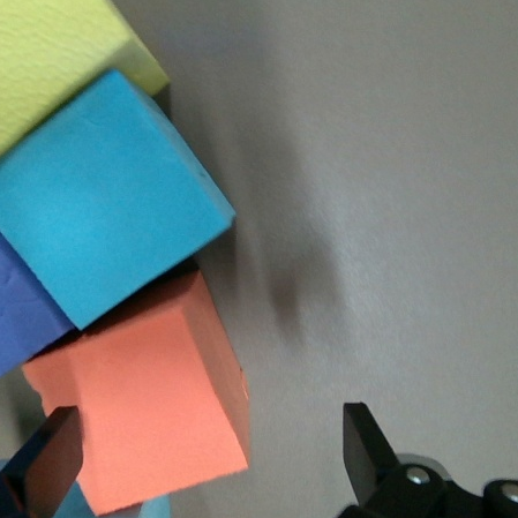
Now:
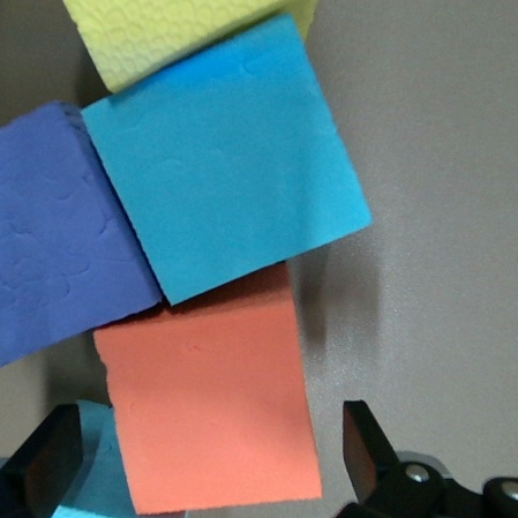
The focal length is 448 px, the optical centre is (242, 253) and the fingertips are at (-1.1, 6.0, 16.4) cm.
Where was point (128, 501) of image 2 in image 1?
[85, 505]
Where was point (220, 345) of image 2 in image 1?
[129, 355]
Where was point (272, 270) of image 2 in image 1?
[172, 281]
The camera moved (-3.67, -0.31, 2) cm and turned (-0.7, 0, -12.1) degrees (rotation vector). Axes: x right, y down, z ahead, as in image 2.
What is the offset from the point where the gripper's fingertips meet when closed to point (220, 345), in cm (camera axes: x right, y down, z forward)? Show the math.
Match in image 1: (129, 355)
Lens distortion: small
Corrected for the turn = (129, 355) rotated by (0.7, 0, 12.1) degrees = (111, 323)
Disparity in x = 111 - 220 = -109 px
Pixels from centre = 111 - 242 = -131 px
Depth = (focal length * move right - pixels from centre * move ahead) / disparity = (448 * (-3.67) - (-131) * 2) / (-109) = (-1644.16 - (-262)) / (-109) = -1382.16 / (-109) = 12.7 cm
Right of the camera = (x - centre x) * depth / focal length = (220 - 242) * 12.7 / 448 = -0.6 cm
Down from the camera = (y - centre y) * depth / focal length = (345 - 253) * 12.7 / 448 = 2.6 cm
From the fingertips = (right, down, depth) - fingertips = (-0.6, 2.6, 12.7) - (-1.1, 6.0, 16.4) = (0.5, -3.4, -3.7) cm
Between the fingers? no
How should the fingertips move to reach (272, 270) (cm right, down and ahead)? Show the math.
Match in image 1: (172, 281)
Lens distortion: small
Corrected for the turn = (172, 281) rotated by (0.7, 0, 12.1) degrees = (168, 260)
Disparity in x = 168 - 272 = -104 px
Pixels from centre = 168 - 242 = -74 px
Depth = (focal length * move right - pixels from centre * move ahead) / disparity = (448 * (-3.67) - (-74) * 2) / (-104) = (-1644.16 - (-148)) / (-104) = -1496.16 / (-104) = 14.4 cm
Right of the camera = (x - centre x) * depth / focal length = (272 - 242) * 14.4 / 448 = 1.0 cm
Down from the camera = (y - centre y) * depth / focal length = (270 - 253) * 14.4 / 448 = 0.5 cm
From the fingertips = (right, down, depth) - fingertips = (1.0, 0.5, 14.4) - (-1.1, 6.0, 16.4) = (2.1, -5.5, -2.0) cm
Between the fingers? no
